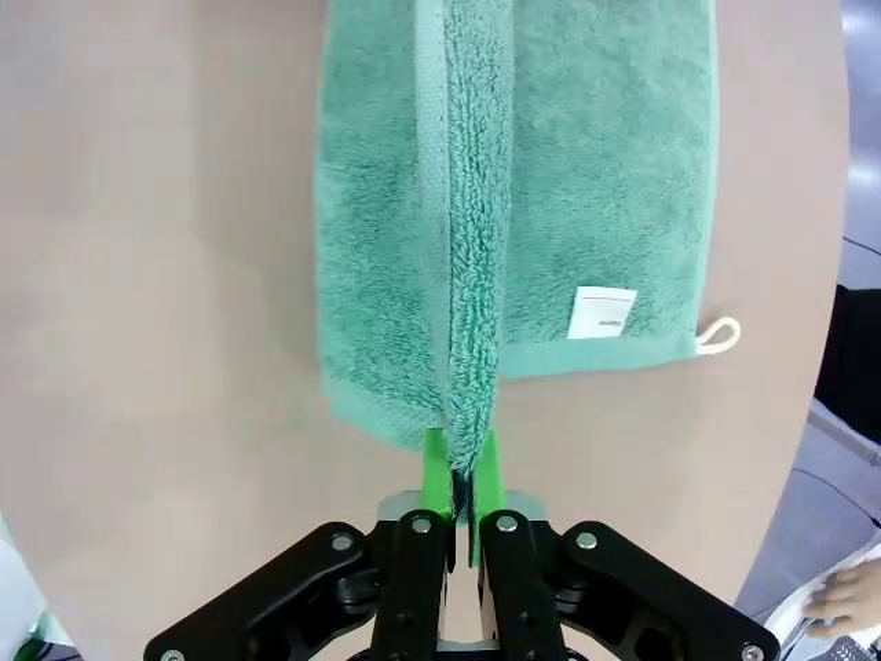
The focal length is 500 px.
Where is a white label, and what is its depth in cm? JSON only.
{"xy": [604, 313], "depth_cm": 25.3}
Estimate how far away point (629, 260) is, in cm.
24.6
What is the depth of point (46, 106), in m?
0.161
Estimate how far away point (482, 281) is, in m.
0.134
